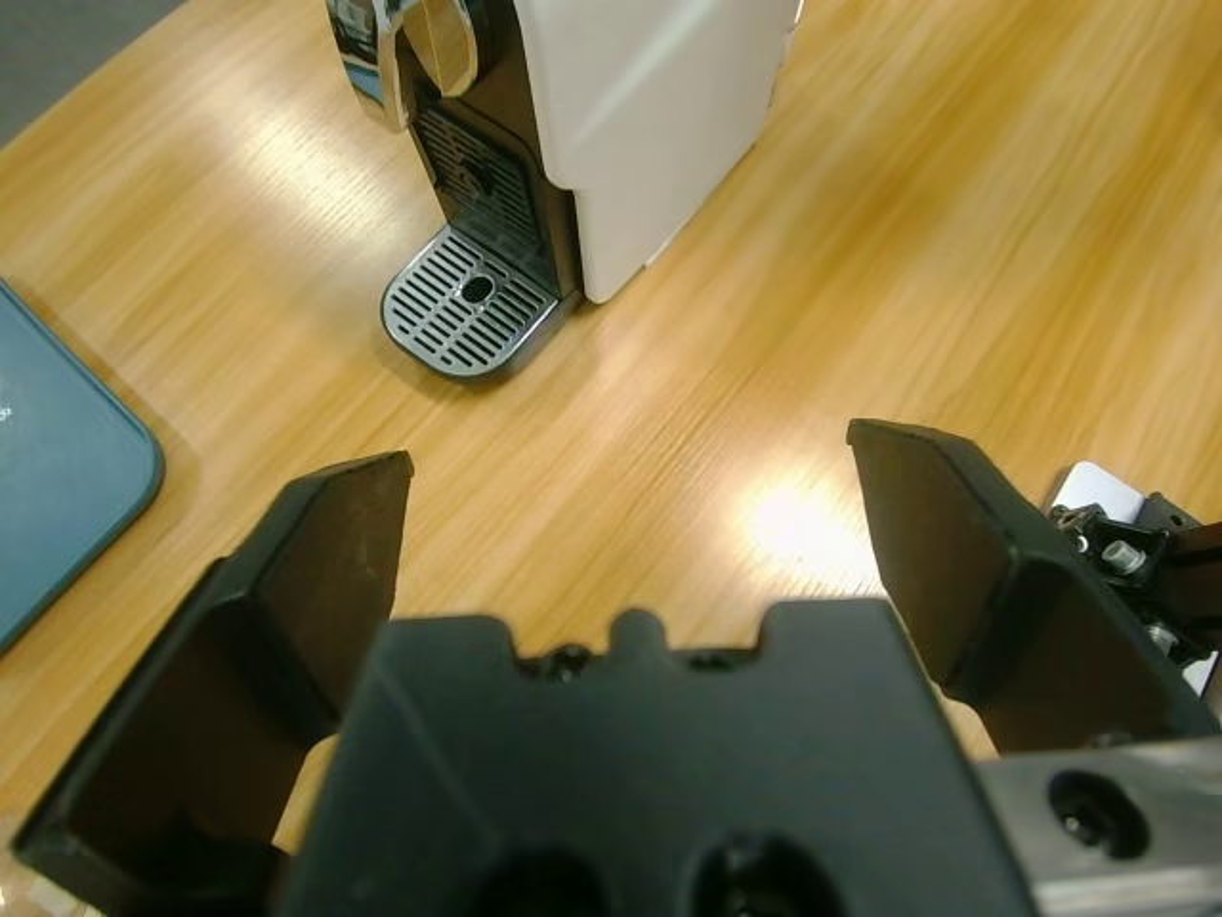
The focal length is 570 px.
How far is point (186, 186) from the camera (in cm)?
36.6
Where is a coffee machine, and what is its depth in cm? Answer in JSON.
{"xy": [575, 125], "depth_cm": 21.4}
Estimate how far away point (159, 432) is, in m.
0.320
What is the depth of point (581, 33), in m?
0.186
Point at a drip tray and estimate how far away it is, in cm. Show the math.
Pixel: (461, 310)
Endpoints: (400, 274), (535, 350)
Apparent size = √((535 − 400)² + (350 − 274)²) = 155 px
Real size ≈ 8.8 cm
Distance = focal length × real size / apparent size = 570 × 8.8 / 155 = 32.4 cm
